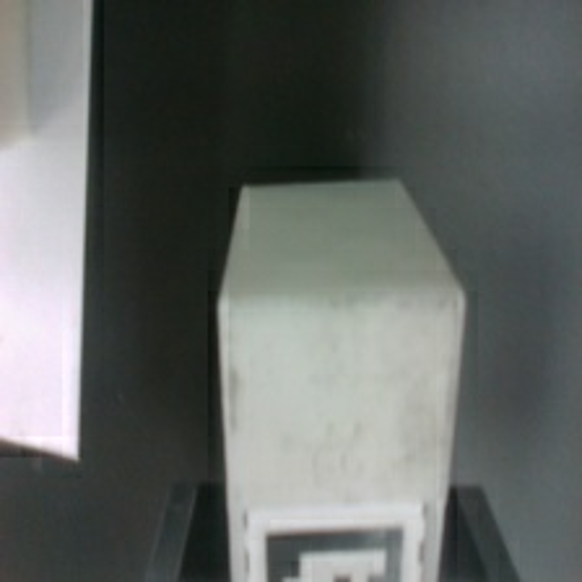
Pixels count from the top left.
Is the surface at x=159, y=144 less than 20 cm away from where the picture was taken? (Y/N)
Y
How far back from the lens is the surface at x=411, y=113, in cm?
I'd estimate 8.7 cm.
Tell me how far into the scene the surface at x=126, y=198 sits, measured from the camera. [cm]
Approximately 8.7 cm.
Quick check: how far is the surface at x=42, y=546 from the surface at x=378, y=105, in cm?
Approximately 9.9 cm.
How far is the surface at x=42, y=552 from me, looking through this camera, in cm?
Estimated at 10.1 cm.
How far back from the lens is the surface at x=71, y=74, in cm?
About 8.2 cm from the camera.
